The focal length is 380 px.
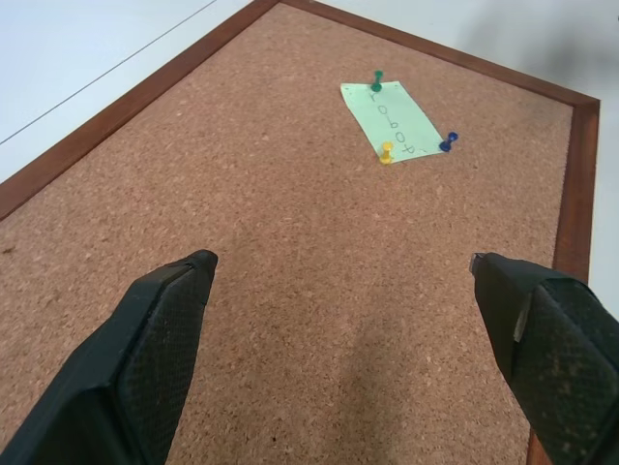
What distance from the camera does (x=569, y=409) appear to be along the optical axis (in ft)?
0.215

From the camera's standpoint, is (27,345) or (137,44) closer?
(27,345)

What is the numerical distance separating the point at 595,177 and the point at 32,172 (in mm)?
336

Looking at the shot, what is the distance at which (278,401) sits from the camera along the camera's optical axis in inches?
5.96

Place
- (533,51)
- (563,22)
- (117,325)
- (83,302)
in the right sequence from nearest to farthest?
(117,325) → (83,302) → (533,51) → (563,22)

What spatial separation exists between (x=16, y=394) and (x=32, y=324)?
2.8cm

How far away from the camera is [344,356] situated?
0.164m

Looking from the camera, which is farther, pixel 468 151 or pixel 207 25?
pixel 207 25

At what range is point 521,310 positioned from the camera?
0.076m

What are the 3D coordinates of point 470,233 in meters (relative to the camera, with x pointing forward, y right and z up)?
(0.209, 0.088, 0.001)

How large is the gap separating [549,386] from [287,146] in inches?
7.52

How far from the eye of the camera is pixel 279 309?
17.3 cm

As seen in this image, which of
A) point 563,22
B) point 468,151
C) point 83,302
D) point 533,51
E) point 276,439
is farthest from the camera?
point 563,22

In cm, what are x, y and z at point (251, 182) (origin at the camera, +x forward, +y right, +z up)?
(21.4, -3.2, 3.0)

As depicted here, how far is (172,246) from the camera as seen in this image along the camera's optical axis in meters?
0.186

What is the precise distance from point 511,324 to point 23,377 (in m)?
0.172

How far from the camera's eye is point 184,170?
214 mm

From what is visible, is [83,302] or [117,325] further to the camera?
[83,302]

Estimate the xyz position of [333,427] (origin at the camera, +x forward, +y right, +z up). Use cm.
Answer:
(14.8, 0.9, -7.5)

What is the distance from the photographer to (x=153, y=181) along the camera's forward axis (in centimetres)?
20.8

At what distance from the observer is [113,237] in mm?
185

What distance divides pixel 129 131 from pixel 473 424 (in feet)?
0.771

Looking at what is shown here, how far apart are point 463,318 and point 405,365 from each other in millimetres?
39
